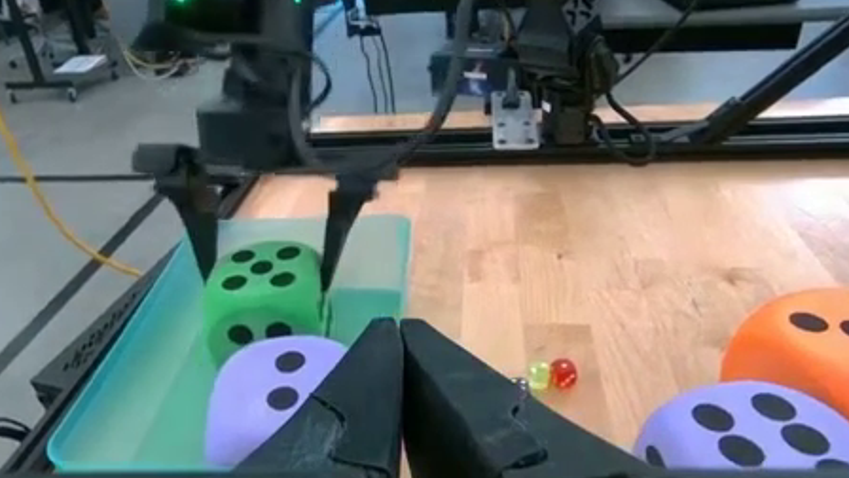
The translucent green tray at [131, 427] is staying where it is; to get the purple die at [734, 425] there, must it go farther from the camera or closer to it? farther
Quick check: is the purple die at [734, 425] left or right of the hand in the frame? right
Without moving the orange die at [830, 342], would the gripper need to be moved left to get in line with it? Yes or no? no
When the purple die at [734, 425] is moved to the green die at [262, 302], is the motion up or down in the image? up
In the camera image, which side of the hand is the green die at [262, 302] on: right or left? left
